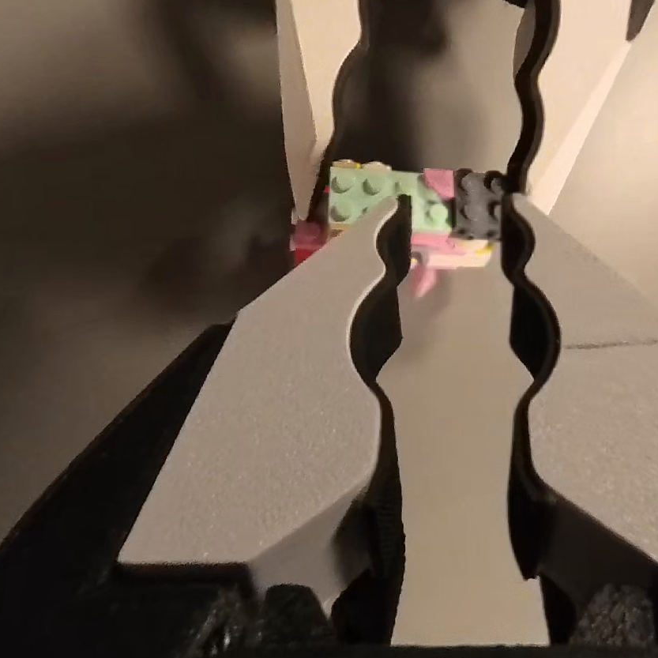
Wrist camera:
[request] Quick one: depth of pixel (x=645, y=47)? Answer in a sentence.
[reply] The range from the camera to pixel (x=645, y=47) is 22.3 centimeters.
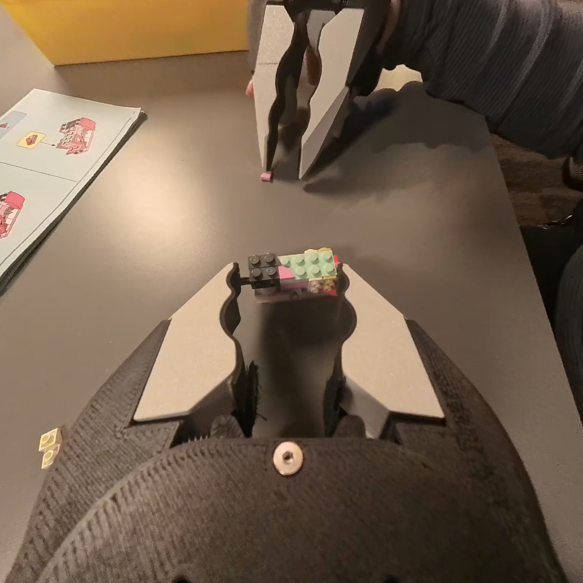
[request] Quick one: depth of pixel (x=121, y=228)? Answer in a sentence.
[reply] The range from the camera to pixel (x=121, y=228) is 18.5 centimeters.
